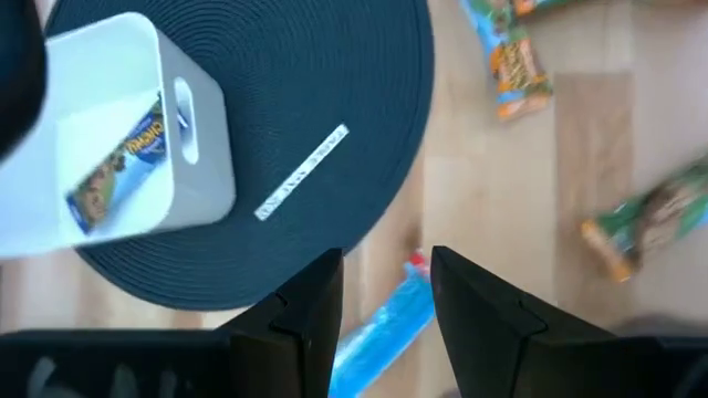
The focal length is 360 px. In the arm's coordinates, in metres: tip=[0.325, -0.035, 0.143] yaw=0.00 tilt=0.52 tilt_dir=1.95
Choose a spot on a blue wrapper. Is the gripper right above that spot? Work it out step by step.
Blue wrapper: at (382, 332)
Where the gripper would land: (415, 255)
Offset right in the picture: about -0.022 m
Offset up in the picture: about -0.050 m
Picture right, in the arm's axes = (cos(yaw), sin(yaw)) = (cos(0.00), sin(0.00)) = (1.000, 0.000)
Picture up, in the arm's axes = (-sin(yaw), cos(yaw)) = (0.000, 1.000)
Move = offset right * picture right + offset up * picture up = -0.022 * (1.000, 0.000) + (-0.050) * (0.000, 1.000) = (-0.022, -0.050) m
New position = tip + move = (0.325, -0.035) + (-0.022, -0.050) = (0.303, -0.085) m
Length of the move = sqrt((-0.022)^2 + (-0.050)^2) = 0.055 m
Lined up (within 0.02 m)? 0.055 >= 0.02, so no
